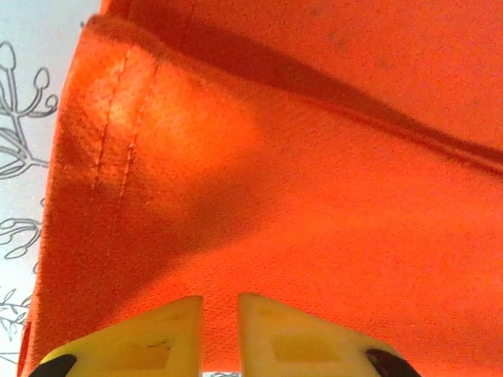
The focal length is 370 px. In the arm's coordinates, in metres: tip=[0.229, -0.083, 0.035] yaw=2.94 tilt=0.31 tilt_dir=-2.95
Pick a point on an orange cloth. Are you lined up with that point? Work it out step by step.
Orange cloth: at (303, 149)
Spot straight below the gripper: (204, 277)
Offset right in the image ≈ 0.026 m
Offset up in the image ≈ 0.039 m
Image right, in the arm's axes = (cos(yaw), sin(yaw)) = (cos(2.94), sin(2.94)) = (-0.980, 0.200)
Image up, in the arm's axes = (-sin(yaw), cos(yaw)) = (-0.200, -0.980)
Move = offset right × image right + offset up × image up = 0.026 × (-0.980, 0.200) + 0.039 × (-0.200, -0.980) = (-0.033, -0.033) m
New position = tip + move = (0.229, -0.083) + (-0.033, -0.033) = (0.196, -0.116) m
Length of the move = √((-0.033)² + (-0.033)²) = 0.047 m
Lined up (within 0.02 m)? 0.047 ≥ 0.02, so no
